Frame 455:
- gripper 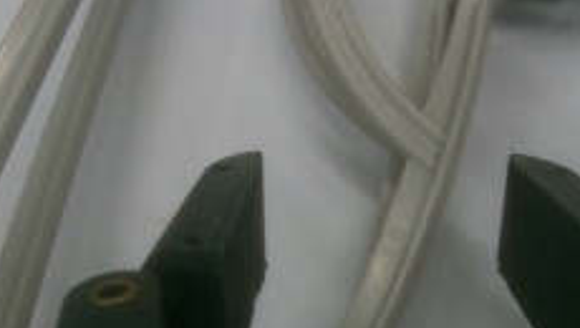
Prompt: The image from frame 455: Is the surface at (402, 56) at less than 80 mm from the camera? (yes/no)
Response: No.

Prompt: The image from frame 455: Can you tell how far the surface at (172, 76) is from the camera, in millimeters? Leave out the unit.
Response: 158

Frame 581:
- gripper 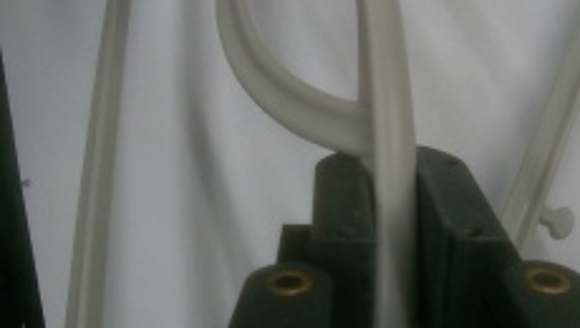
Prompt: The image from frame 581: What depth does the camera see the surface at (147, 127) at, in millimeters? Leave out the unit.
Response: 206

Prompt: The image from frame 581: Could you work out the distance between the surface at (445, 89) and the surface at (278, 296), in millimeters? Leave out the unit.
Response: 147

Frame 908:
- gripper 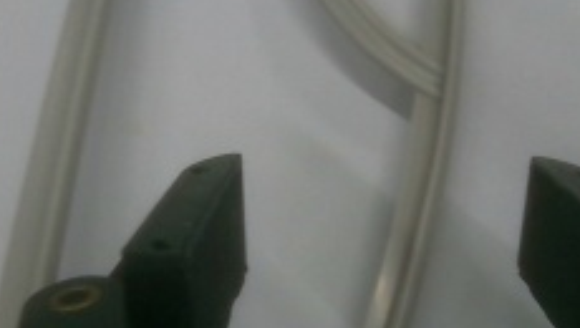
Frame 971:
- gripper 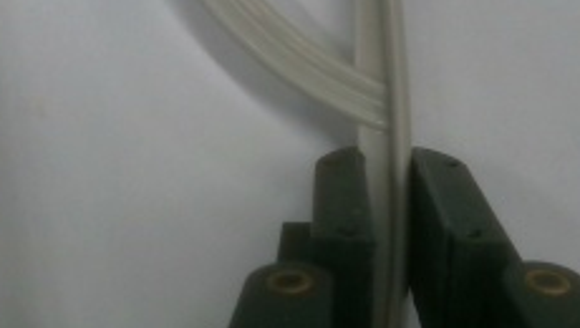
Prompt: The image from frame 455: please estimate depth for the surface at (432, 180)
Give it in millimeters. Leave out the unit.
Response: 117

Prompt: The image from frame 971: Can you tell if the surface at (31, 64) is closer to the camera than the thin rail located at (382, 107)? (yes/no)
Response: No.

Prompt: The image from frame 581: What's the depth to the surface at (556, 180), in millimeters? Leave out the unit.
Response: 177

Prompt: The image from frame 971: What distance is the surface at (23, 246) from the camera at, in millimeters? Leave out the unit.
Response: 112

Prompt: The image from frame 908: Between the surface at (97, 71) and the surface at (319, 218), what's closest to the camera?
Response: surface at (319, 218)

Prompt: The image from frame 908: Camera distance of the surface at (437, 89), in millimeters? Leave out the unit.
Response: 129

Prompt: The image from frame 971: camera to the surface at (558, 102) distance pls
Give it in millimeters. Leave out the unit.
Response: 111

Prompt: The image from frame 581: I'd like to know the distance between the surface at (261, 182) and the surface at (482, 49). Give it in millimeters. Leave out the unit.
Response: 97

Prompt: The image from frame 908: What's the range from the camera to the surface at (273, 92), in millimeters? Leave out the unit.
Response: 140

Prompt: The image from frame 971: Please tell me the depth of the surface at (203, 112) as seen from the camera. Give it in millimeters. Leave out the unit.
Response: 113

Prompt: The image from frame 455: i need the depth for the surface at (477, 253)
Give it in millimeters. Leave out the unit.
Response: 120

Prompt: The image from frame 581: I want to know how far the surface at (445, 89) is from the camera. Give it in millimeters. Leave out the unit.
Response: 197

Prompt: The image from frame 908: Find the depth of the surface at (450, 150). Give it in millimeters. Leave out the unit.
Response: 126

